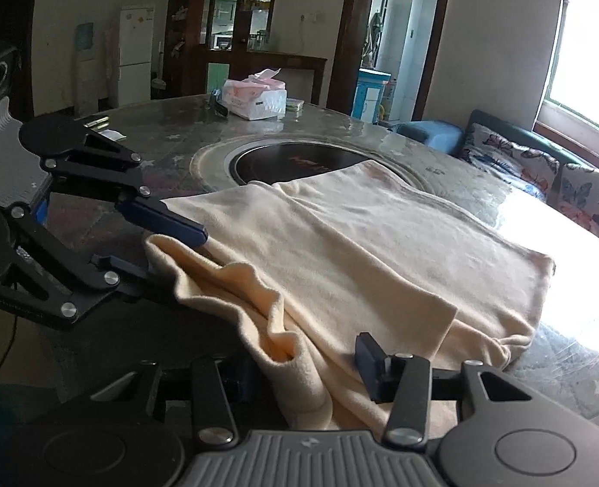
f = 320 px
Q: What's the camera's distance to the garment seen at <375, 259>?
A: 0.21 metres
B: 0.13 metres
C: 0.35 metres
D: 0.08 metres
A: A
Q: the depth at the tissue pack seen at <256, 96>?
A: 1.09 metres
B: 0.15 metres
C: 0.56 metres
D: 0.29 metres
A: C
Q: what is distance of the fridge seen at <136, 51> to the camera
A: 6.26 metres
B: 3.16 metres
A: B
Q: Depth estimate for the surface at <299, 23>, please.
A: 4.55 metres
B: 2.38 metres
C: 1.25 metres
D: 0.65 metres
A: B
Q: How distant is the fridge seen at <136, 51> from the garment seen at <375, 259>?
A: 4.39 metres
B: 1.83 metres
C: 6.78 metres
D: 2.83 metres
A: A
